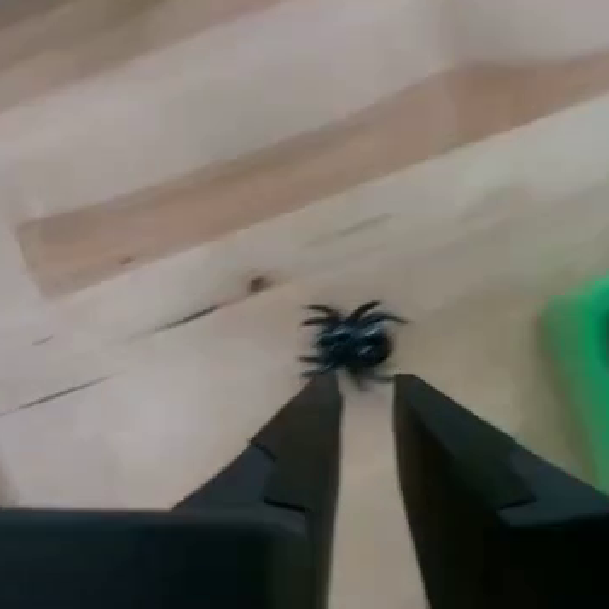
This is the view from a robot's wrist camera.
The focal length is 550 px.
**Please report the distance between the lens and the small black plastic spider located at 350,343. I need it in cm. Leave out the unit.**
16.9

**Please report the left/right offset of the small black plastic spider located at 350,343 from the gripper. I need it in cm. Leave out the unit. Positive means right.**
-0.2

